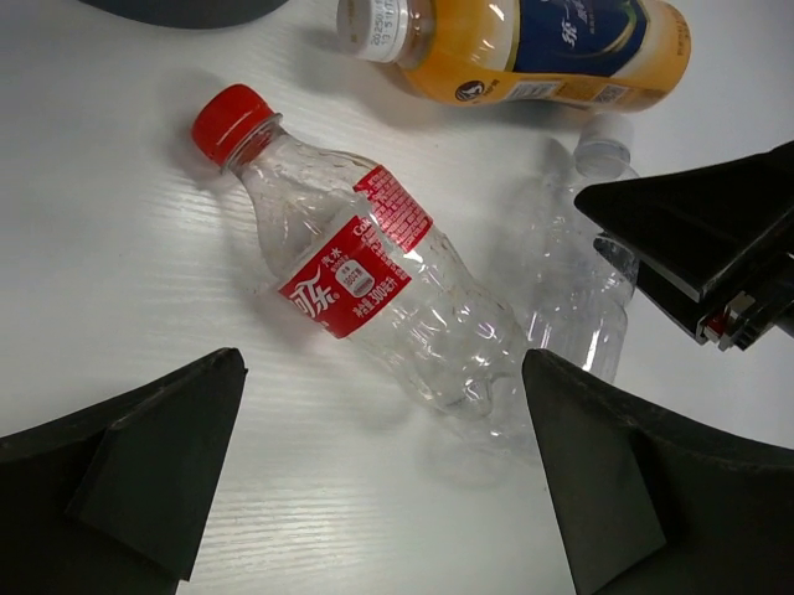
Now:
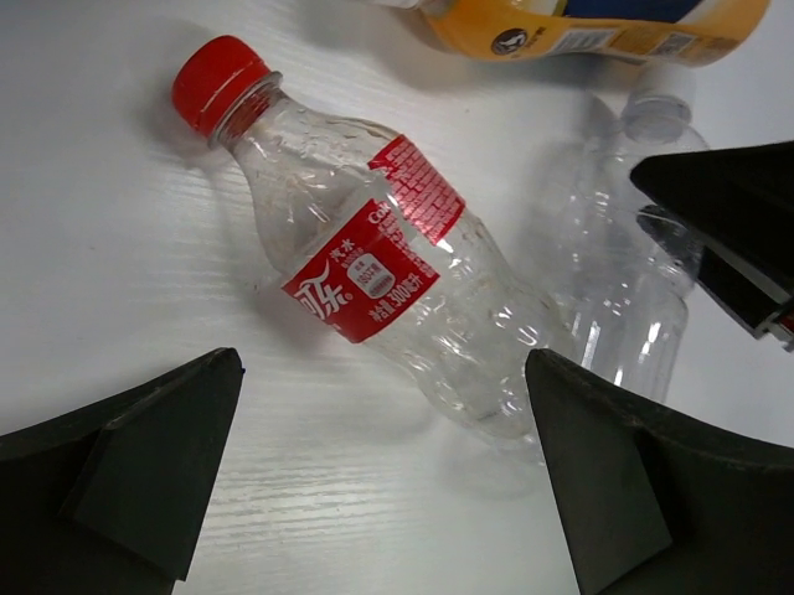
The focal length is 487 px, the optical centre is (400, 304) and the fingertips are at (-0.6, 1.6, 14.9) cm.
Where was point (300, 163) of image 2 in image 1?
[296, 187]
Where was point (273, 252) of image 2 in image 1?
[272, 260]
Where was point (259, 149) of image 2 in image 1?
[261, 175]
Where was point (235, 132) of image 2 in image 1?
[242, 161]
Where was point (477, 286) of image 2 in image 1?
[442, 289]
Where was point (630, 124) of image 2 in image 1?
[580, 162]
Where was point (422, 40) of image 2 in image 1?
[399, 88]
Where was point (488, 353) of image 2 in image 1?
[451, 344]
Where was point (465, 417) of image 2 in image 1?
[435, 402]
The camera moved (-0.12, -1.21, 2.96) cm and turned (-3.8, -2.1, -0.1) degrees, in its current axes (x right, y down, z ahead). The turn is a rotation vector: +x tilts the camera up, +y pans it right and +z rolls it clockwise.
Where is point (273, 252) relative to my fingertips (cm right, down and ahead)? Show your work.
Match in image 1: (272, 260)
Lens distortion: small
With the camera's turn undone = (272, 260) rotated by (3.8, 2.1, 0.1) degrees = (290, 228)
Disparity in y = 228 - 252 = -24 px
Pixels from centre = 228 - 304 = -76 px
Depth = (focal length * move down - pixels from centre * move ahead) / disparity = (487 * (-1.21) - (-76) * 2.96) / (-24) = (-589.27 - (-224.96)) / (-24) = -364.31 / (-24) = 15.2 cm
Right of the camera = (x - centre x) * depth / focal length = (273 - 400) * 15.2 / 487 = -4.0 cm
Down from the camera = (y - centre y) * depth / focal length = (252 - 304) * 15.2 / 487 = -1.6 cm
Offset = (right, down, depth) - fingertips = (-4.0, -1.6, 15.2) - (-0.6, 1.6, 14.9) = (-3.4, -3.2, 0.3) cm
Between the fingers? no
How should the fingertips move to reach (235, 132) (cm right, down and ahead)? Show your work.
Match in image 1: (242, 161)
Lens distortion: small
With the camera's turn undone = (242, 161) rotated by (3.8, 2.1, 0.1) degrees = (259, 127)
Disparity in x = 259 - 235 = 24 px
Pixels from centre = 259 - 400 = -141 px
Depth = (focal length * move right - pixels from centre * move ahead) / disparity = (487 * (-0.12) - (-141) * 2.96) / 24 = (-58.44 - (-417.36)) / 24 = 358.92 / 24 = 15.0 cm
Right of the camera = (x - centre x) * depth / focal length = (235 - 400) * 15.0 / 487 = -5.1 cm
Down from the camera = (y - centre y) * depth / focal length = (132 - 304) * 15.0 / 487 = -5.3 cm
Offset = (right, down, depth) - fingertips = (-5.1, -5.3, 15.0) - (-0.6, 1.6, 14.9) = (-4.5, -6.9, 0.1) cm
Between the fingers? no
